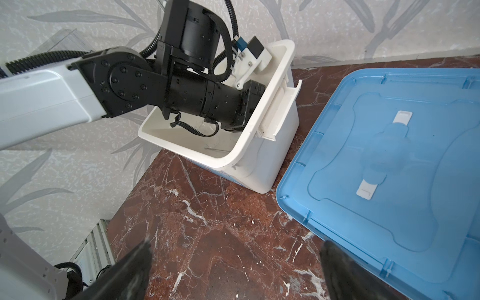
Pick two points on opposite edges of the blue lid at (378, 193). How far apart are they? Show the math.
Actual size ~ 35.4 cm
Edge pixels: (378, 68), (378, 276)
Apparent size = 276 - 68 = 208 px
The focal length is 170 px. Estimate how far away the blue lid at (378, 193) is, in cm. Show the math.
Depth = focal length * actual size / apparent size = 170 * 35.4 / 208 = 28.9 cm
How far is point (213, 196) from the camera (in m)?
0.420
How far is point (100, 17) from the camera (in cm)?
51.4
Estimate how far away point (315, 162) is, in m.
0.327
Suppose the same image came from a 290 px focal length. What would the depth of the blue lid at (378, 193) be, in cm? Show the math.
Depth = focal length * actual size / apparent size = 290 * 35.4 / 208 = 49.4 cm
